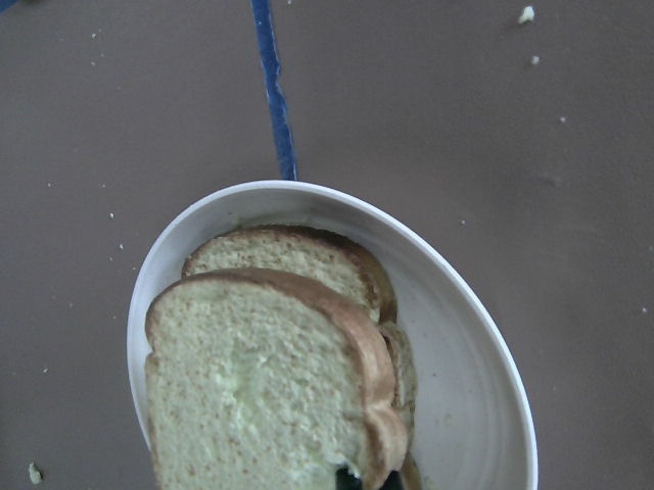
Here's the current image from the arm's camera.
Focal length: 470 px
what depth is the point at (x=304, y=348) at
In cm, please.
14.3
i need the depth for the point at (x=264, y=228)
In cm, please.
20.3
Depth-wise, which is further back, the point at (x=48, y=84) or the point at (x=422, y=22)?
point at (x=48, y=84)
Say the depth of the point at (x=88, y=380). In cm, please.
32.9
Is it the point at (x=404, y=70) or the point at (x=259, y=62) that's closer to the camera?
point at (x=404, y=70)
